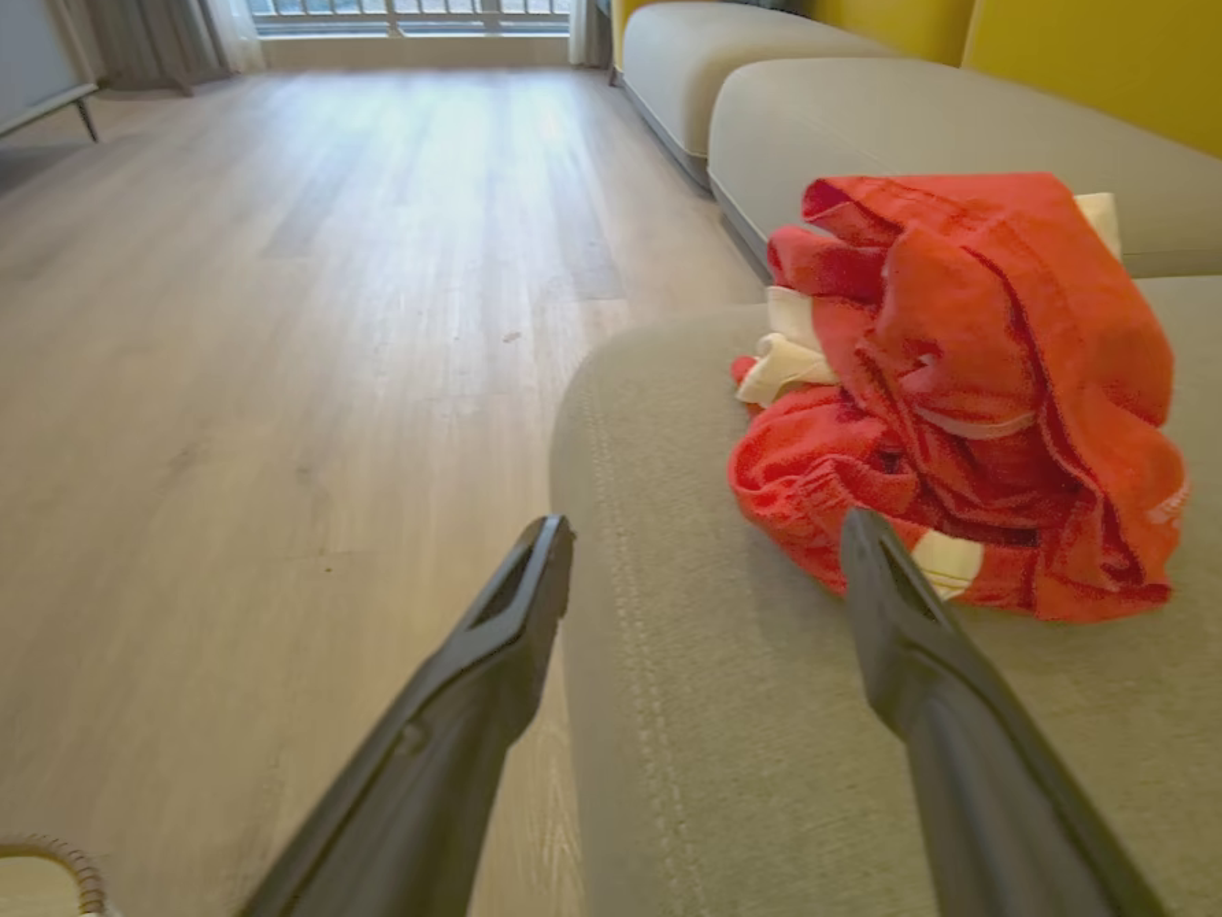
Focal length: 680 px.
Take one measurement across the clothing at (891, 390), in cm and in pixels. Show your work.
Physical size ≈ 19.7 cm
Opposite edges: (736, 384), (1170, 402)
Size in the image = √((1170 - 736)² + (402 - 384)²) = 434 px
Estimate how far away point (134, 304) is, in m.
1.242
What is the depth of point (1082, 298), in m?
0.226
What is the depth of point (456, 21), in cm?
343.8
